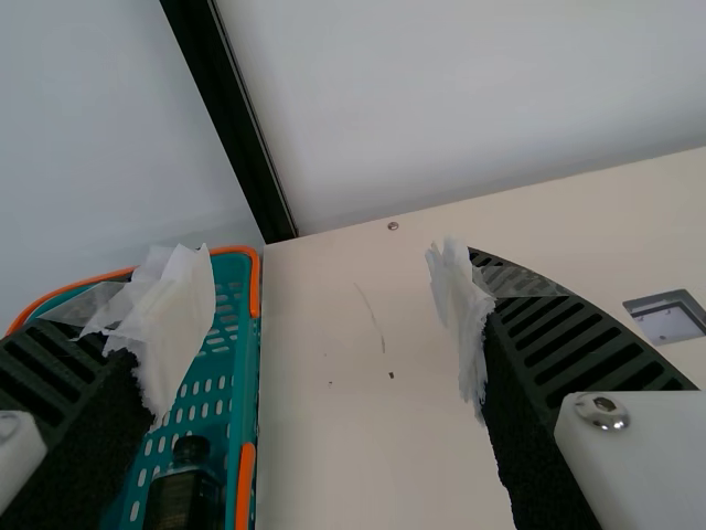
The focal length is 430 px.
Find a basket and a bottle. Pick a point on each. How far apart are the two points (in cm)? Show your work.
Basket: at (214, 407), depth ≈ 43.7 cm
Bottle: at (184, 494), depth ≈ 33.1 cm
Gap across the image ≈ 3.2 cm
Depth gap = 43.7 − 33.1 = 10.6 cm
Straight-line distance = √(gap across the image² + depth gap²) = √(3.2² + 10.6²) = 11.1 cm
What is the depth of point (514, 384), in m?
0.082
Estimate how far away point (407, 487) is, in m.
0.342
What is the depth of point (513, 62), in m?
0.499
